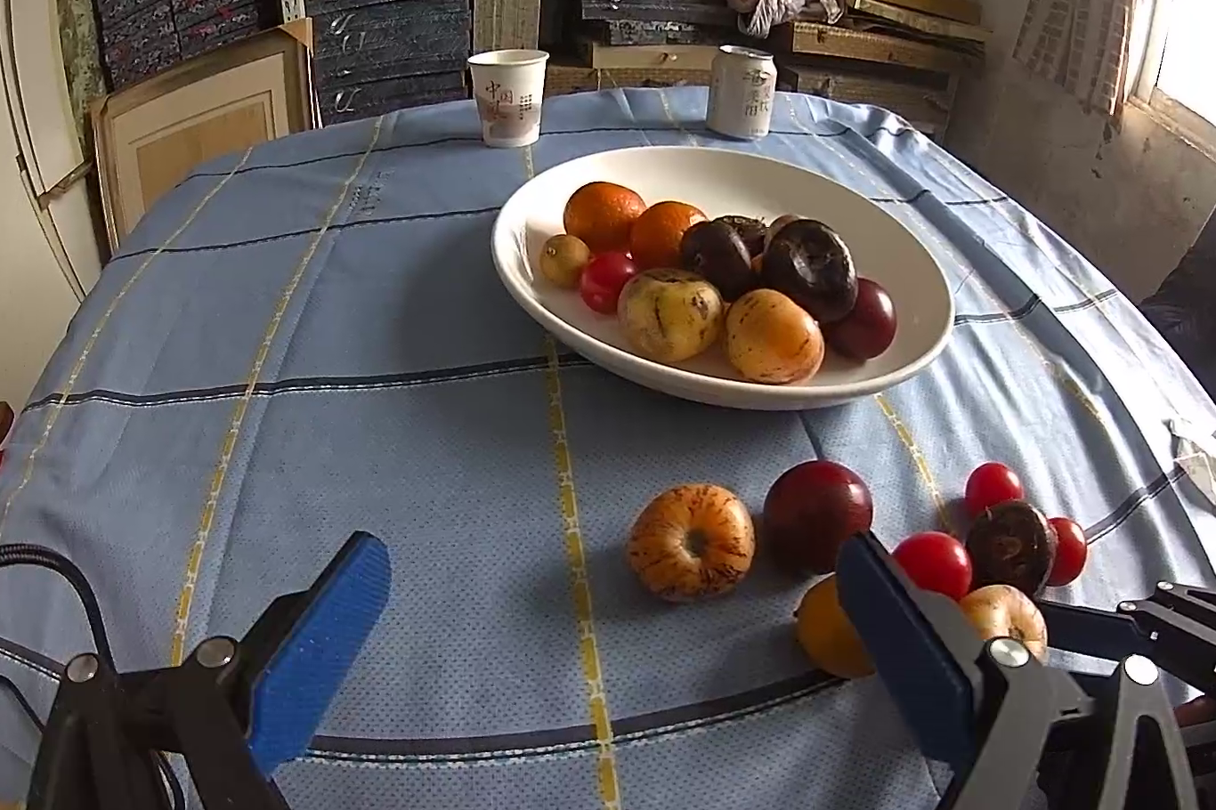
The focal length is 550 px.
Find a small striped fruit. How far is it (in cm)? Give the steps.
Position in the image: (692, 542)
Endpoints: (626, 550), (755, 531)
Size in the image = √((755 - 626)² + (550 - 531)²) = 130 px
True size ≈ 4.1 cm
Distance = focal length · true size / size in the image = 550 · 4.1 / 130 = 17.3 cm
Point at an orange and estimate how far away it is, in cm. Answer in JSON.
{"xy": [829, 631], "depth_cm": 14.2}
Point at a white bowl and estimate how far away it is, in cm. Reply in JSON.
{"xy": [923, 263], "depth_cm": 28.3}
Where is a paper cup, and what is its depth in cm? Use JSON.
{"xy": [508, 96], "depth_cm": 42.0}
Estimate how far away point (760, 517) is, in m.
0.20
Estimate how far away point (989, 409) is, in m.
0.24
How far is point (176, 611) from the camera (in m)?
0.15
